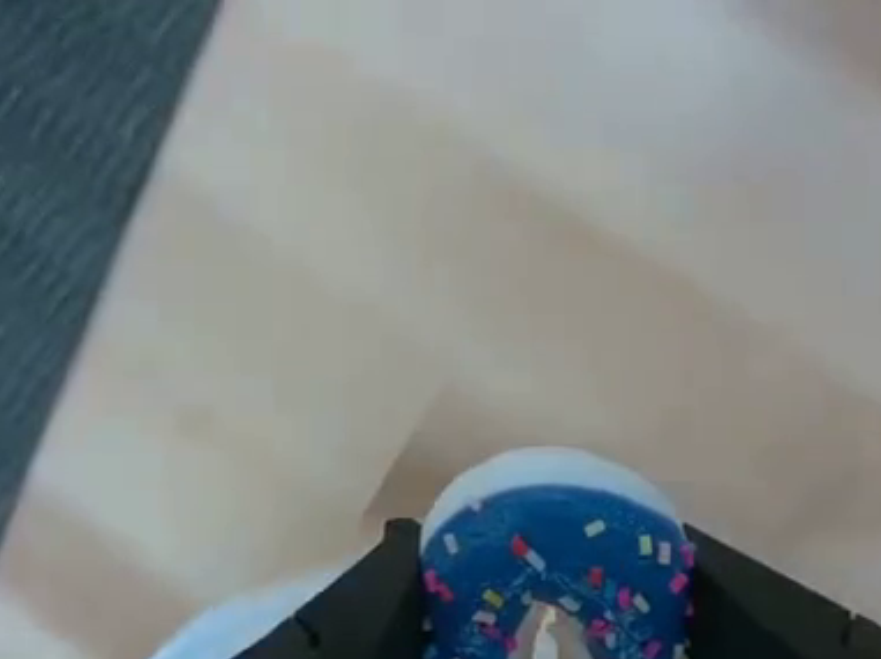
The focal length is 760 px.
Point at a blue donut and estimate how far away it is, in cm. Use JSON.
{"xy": [551, 532], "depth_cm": 8.5}
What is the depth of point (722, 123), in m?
0.14
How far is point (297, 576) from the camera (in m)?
0.19
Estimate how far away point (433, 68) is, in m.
0.15
